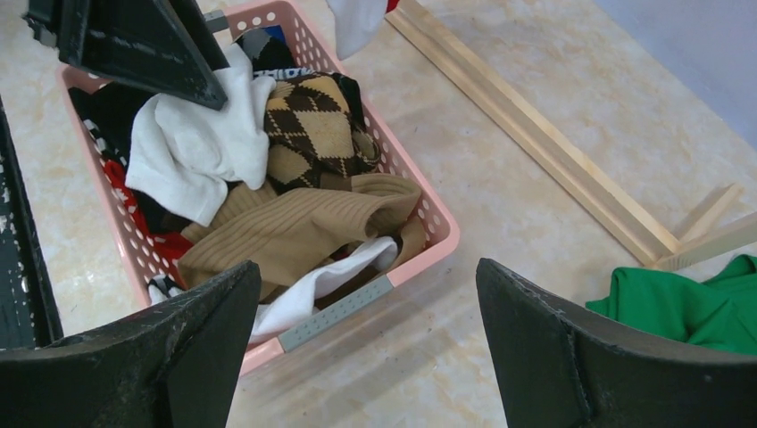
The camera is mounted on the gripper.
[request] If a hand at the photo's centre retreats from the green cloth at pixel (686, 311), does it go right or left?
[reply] Left.
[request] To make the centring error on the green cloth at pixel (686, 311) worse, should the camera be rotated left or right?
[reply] Left.
